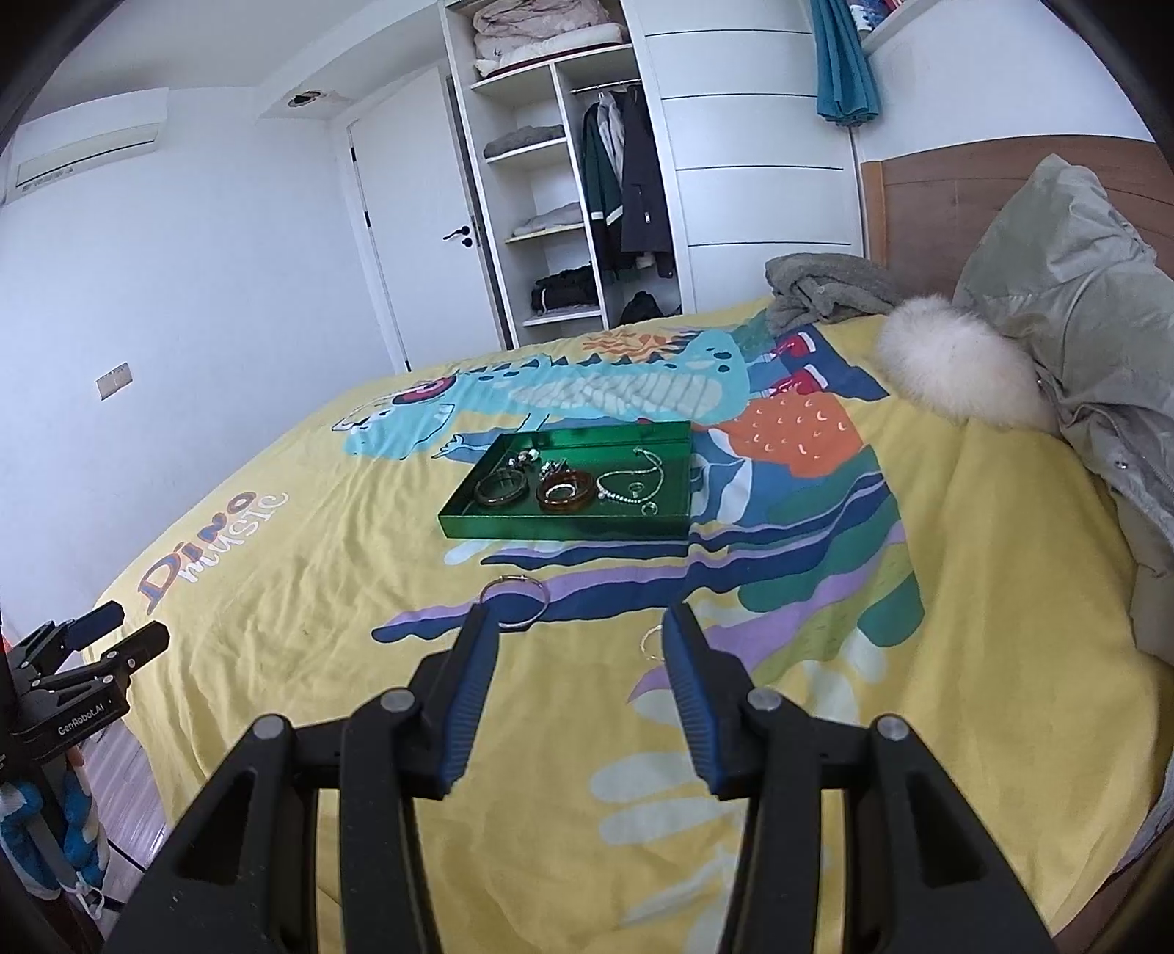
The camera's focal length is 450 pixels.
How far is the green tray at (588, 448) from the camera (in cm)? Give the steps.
True size ≈ 30.7 cm
Opposite edges: (462, 483), (689, 480)
Apparent size = √((689 − 462)² + (483 − 480)²) = 227 px
Distance from the camera = focal length × true size ÷ apparent size = 450 × 30.7 ÷ 227 = 60.9 cm
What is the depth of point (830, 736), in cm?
6.8
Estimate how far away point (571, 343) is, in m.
1.246
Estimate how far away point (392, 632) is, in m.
0.435
